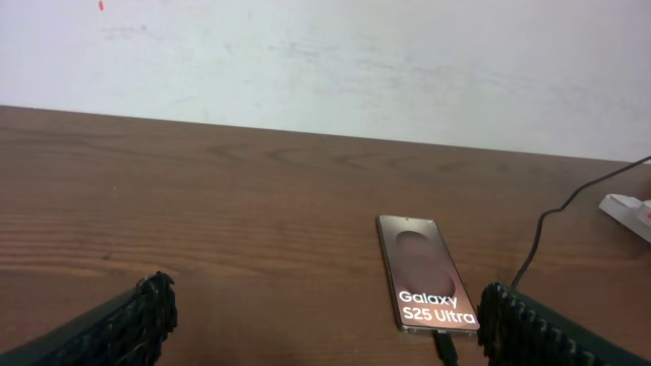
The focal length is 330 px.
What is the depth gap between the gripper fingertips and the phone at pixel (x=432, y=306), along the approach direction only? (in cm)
15.2
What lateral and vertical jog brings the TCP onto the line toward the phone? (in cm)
9.7 to the right, 16.3 down
